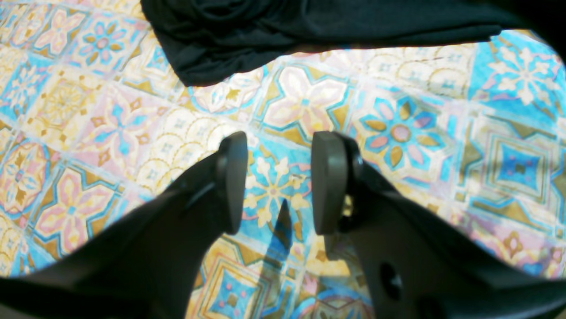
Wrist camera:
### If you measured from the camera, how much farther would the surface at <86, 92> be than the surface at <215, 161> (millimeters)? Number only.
183

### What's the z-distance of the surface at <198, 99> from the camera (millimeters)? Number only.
248

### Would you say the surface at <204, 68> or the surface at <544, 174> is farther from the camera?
surface at <204, 68>

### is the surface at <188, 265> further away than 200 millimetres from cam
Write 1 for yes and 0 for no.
0

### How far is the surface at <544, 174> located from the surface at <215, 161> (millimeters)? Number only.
238

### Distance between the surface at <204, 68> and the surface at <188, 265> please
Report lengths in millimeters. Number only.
220

